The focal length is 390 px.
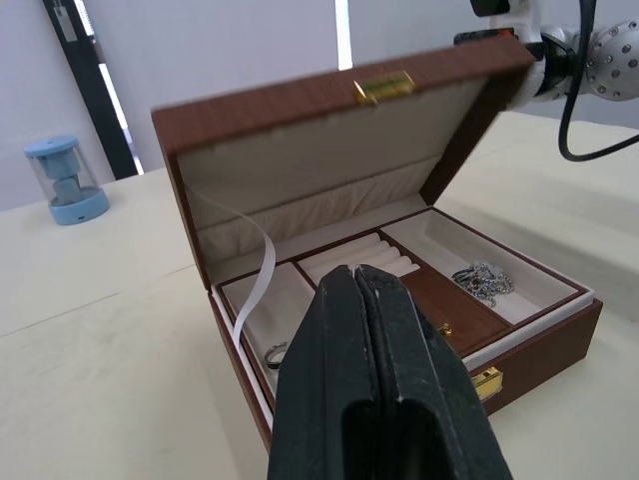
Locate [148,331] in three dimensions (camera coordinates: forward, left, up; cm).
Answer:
(35.8, 15.6, -8.5)

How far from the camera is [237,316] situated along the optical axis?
277mm

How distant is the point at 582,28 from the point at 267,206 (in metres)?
0.274

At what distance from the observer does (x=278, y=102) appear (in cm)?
19.0

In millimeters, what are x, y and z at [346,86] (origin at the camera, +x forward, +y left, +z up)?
(198, -14, 76)

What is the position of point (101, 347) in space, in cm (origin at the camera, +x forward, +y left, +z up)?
(34.7, 19.3, -9.7)

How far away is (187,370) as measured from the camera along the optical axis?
0.312 meters

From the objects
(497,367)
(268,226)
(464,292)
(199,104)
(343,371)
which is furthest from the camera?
(268,226)

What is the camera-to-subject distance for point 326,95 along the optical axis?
0.640ft

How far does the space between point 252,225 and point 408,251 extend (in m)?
0.126

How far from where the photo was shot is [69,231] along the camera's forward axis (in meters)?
0.573

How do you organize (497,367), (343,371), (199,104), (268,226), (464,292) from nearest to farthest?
1. (343,371)
2. (199,104)
3. (497,367)
4. (464,292)
5. (268,226)

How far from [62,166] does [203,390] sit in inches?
17.70

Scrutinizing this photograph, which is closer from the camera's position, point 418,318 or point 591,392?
point 418,318

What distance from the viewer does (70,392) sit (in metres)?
0.307

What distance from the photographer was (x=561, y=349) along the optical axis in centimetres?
24.7

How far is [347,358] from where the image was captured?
0.207 feet

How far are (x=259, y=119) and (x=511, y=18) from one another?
257mm

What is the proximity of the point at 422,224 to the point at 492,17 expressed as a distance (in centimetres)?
18.4

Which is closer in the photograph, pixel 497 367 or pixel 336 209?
pixel 497 367

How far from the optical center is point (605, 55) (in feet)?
0.987

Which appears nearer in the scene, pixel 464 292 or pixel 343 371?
pixel 343 371

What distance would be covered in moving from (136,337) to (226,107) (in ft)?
0.842
